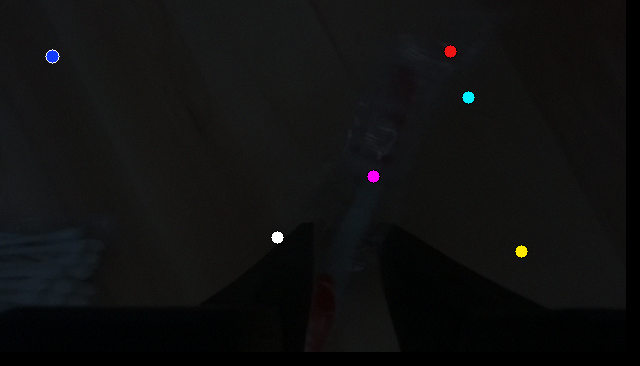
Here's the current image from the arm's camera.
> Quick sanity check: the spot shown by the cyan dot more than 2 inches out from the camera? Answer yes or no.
yes
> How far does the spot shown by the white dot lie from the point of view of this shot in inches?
4.5 inches
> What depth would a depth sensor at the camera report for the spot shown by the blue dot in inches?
5.2 inches
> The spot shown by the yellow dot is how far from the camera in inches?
3.9 inches
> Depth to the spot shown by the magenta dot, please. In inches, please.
4.2 inches
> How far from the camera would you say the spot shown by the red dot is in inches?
4.0 inches
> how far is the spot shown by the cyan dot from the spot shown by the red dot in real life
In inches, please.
0.6 inches
